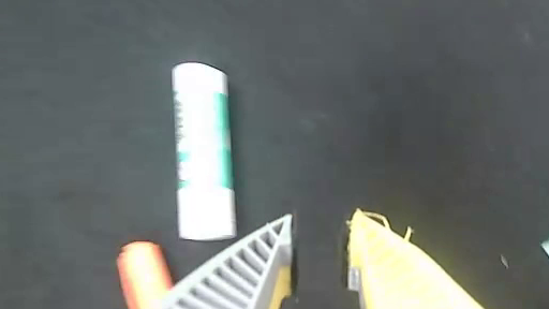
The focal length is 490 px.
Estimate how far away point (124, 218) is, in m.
0.219
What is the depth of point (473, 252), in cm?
23.7
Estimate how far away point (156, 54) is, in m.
0.240
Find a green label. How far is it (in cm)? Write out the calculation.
Position in the image: (203, 152)
Edges: (200, 64), (207, 240)
Span in pixels = √((207 − 200)² + (240 − 64)²) = 176 px
True span ≈ 7.9 cm
Distance from the camera = focal length × true span ÷ span in pixels = 490 × 7.9 ÷ 176 = 22.0 cm
